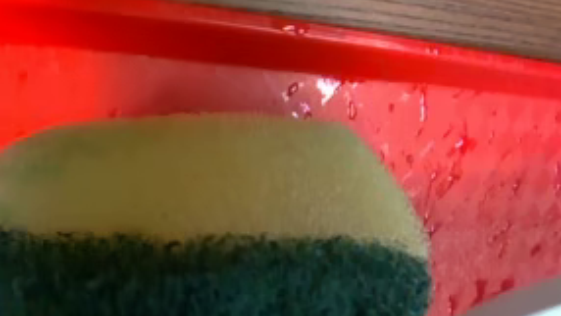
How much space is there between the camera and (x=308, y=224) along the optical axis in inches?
2.85

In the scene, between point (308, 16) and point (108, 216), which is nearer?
point (108, 216)

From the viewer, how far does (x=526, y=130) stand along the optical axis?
0.971 feet

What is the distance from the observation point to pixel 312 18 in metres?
0.21

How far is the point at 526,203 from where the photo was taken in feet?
1.03

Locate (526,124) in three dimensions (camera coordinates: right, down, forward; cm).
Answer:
(10.5, -1.4, 29.5)

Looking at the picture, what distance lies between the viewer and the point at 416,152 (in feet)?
0.84

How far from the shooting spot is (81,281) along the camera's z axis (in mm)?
65

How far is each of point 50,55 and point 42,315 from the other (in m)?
0.11

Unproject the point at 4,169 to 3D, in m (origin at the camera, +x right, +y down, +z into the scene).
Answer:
(-0.033, 0.001, 0.072)

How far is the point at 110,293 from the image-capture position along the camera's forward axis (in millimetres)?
65

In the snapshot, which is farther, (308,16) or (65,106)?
(308,16)

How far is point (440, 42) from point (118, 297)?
0.21 m

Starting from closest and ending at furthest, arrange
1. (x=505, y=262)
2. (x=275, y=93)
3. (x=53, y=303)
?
1. (x=53, y=303)
2. (x=275, y=93)
3. (x=505, y=262)

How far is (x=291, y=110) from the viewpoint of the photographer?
21.7 centimetres

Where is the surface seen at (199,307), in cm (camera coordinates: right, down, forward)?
(-0.9, 1.6, 6.7)

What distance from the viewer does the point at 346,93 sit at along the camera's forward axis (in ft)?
0.75

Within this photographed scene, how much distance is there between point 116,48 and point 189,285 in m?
0.12

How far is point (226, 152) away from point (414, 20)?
18.1cm

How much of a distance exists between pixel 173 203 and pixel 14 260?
1.8 centimetres

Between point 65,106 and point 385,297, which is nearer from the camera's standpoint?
point 385,297

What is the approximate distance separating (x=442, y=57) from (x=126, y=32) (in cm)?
12.3

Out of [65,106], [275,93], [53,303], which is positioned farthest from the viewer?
[275,93]
